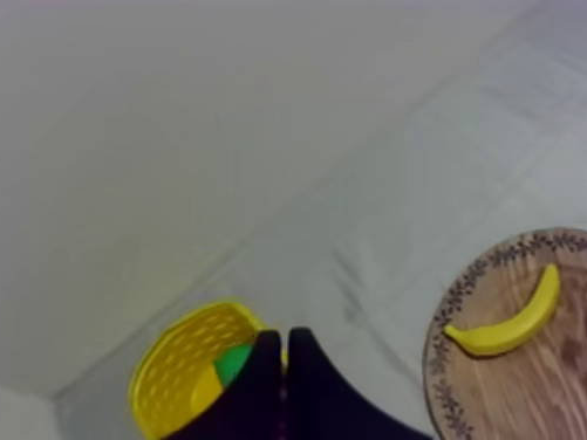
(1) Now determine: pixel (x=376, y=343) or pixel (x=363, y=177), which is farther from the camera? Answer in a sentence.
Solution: That's pixel (x=363, y=177).
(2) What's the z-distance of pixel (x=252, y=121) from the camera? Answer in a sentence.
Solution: The camera is 0.572 m from pixel (x=252, y=121).
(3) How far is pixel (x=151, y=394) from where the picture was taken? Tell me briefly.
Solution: Around 0.502 m.
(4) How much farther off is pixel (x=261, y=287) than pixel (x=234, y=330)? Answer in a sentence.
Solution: It's 0.095 m deeper.
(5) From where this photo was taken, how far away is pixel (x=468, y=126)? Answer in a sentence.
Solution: It's 0.661 m away.
